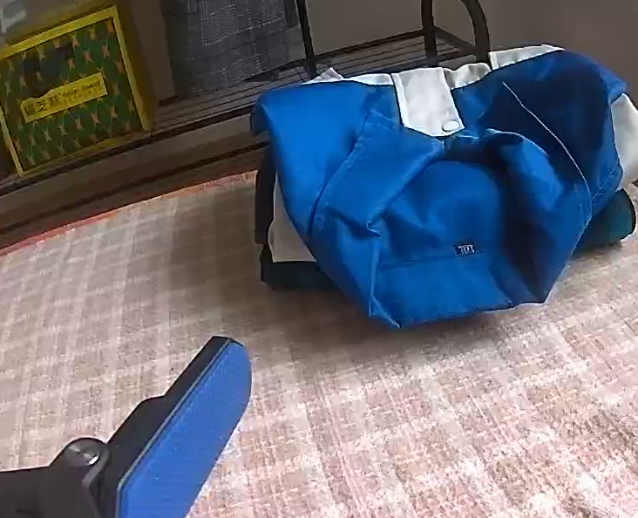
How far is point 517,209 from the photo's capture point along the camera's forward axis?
0.369 m

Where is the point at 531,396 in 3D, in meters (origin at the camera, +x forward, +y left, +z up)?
(0.328, -0.134, -0.094)

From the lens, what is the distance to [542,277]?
35.2 centimetres

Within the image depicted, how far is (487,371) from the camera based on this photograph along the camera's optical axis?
1.161 feet

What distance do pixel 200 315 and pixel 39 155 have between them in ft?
2.712

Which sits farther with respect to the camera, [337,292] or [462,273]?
[337,292]

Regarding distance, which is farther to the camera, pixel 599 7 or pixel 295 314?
pixel 599 7

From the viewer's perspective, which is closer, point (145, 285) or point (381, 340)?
point (381, 340)

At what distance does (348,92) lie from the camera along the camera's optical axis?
47.5 cm

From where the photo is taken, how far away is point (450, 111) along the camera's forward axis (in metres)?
0.487

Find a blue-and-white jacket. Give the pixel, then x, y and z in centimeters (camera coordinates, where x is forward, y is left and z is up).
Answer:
(456, 180), at (39.2, -10.2, 5.9)

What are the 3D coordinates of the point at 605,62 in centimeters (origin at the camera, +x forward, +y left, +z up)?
(116.5, -71.5, 49.9)

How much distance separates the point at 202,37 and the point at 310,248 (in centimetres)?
65.6

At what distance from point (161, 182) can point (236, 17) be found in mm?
578

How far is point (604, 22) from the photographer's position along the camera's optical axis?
1.110m

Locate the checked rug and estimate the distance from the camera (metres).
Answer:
(465, 494), 0.286 metres

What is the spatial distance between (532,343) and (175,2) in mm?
808

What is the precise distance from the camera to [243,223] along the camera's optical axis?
0.561m

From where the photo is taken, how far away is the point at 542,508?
26.4cm
